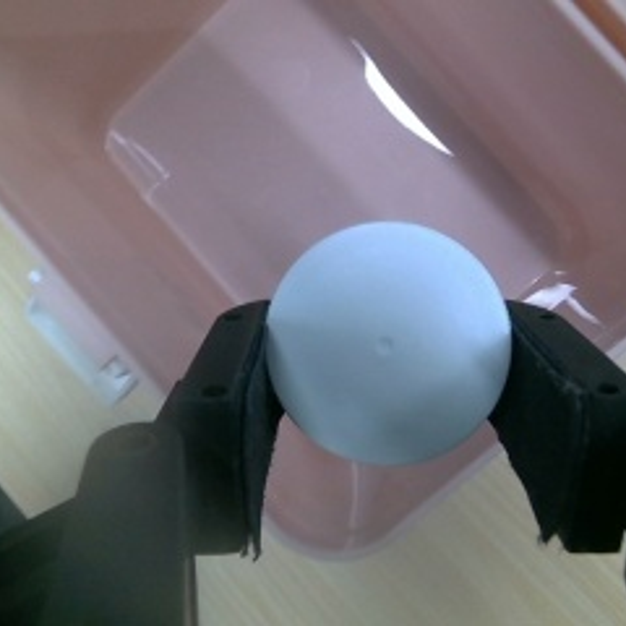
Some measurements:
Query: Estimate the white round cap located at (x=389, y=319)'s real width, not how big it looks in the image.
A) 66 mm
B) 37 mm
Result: B
